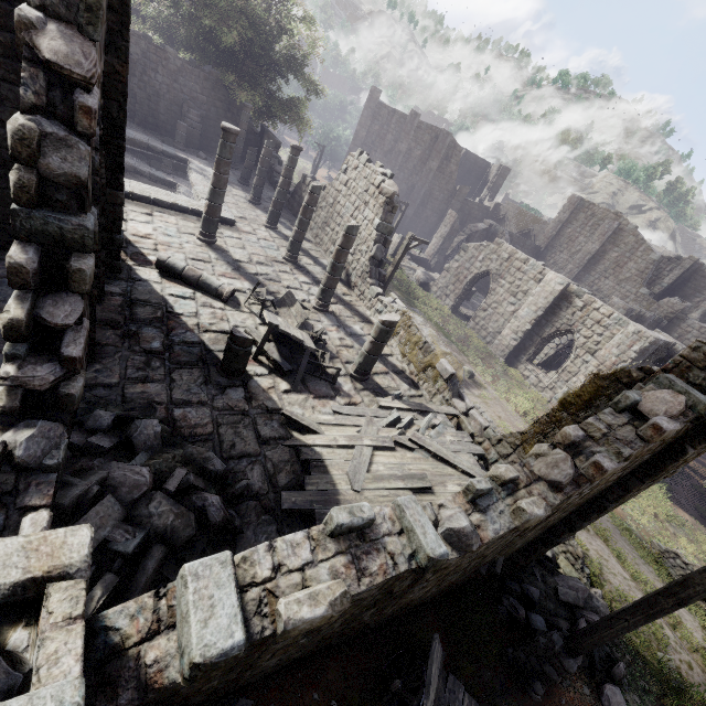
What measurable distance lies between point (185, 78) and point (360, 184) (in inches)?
639

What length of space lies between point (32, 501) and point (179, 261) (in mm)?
8261

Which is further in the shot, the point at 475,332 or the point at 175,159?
the point at 475,332

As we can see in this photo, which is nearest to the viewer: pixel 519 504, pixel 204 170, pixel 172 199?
pixel 519 504

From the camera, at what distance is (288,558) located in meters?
3.74

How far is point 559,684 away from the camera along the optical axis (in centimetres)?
746

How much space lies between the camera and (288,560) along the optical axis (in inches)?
147

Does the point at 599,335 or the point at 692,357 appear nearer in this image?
the point at 692,357

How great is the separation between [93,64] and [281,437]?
6.39 metres

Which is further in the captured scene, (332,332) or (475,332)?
(475,332)

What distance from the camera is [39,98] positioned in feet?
12.4

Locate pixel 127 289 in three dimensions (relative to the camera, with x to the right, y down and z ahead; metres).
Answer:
(-5.82, -1.64, 9.11)

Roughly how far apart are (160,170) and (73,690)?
72.0ft

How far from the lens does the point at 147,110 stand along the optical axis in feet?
74.3

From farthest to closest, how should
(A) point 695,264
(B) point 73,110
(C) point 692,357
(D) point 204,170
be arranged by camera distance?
(A) point 695,264 → (D) point 204,170 → (C) point 692,357 → (B) point 73,110

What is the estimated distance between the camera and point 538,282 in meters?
21.1

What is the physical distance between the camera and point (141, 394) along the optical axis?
6902 millimetres

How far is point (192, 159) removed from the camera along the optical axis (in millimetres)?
20547

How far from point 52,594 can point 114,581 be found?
191cm

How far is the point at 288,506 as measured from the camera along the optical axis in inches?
242

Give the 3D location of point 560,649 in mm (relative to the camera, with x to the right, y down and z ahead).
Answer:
(3972, 5657, 6742)

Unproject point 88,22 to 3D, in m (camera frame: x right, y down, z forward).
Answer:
(-2.97, -3.72, 3.97)

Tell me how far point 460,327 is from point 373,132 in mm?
29758
